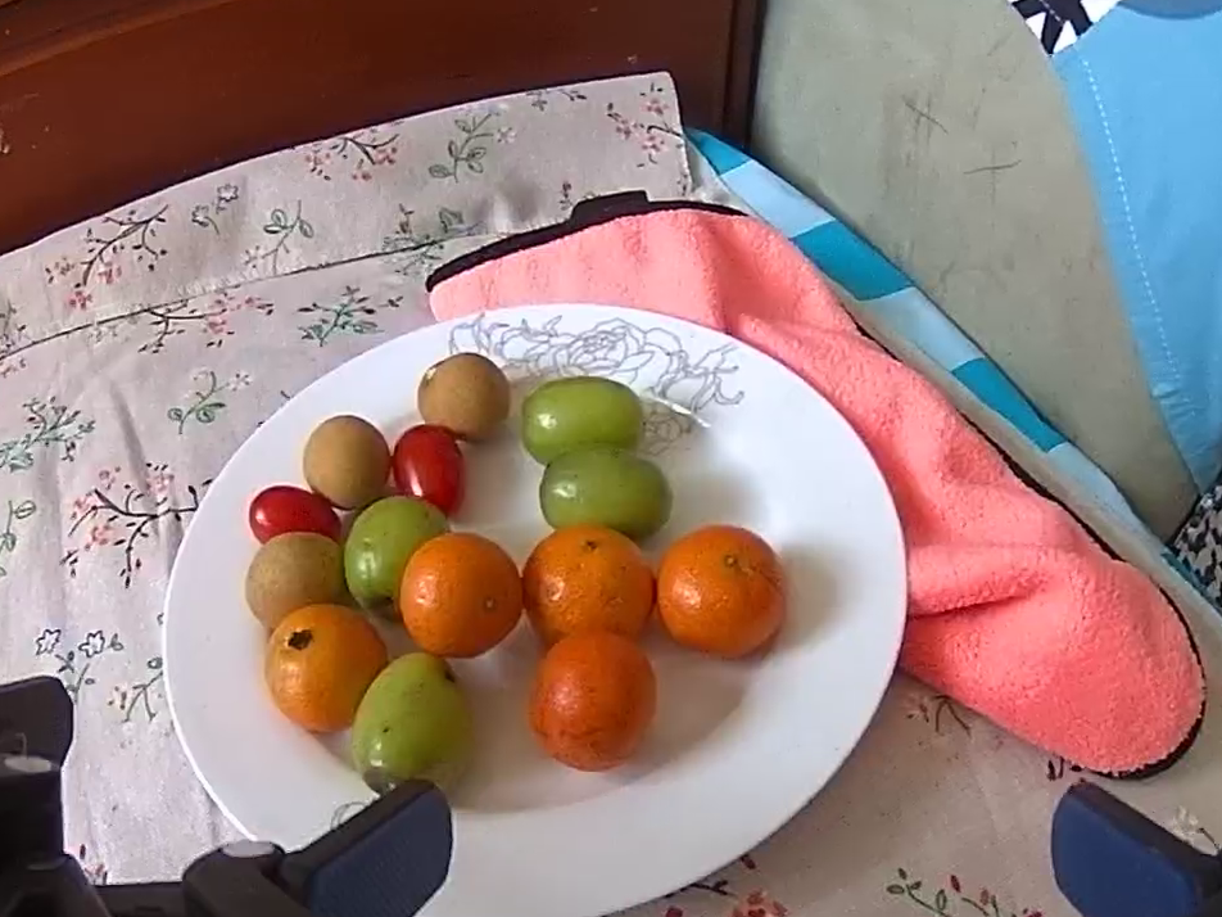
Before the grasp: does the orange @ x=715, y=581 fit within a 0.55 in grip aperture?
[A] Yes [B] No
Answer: B
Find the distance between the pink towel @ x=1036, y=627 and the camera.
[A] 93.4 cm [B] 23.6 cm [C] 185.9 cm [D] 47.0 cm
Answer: B
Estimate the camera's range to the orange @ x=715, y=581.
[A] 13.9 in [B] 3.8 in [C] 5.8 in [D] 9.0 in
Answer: D
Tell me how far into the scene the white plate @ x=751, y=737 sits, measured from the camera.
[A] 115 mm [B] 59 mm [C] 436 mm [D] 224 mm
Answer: D
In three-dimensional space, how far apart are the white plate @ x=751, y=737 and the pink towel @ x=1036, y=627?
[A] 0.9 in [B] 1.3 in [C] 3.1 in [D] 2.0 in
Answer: C
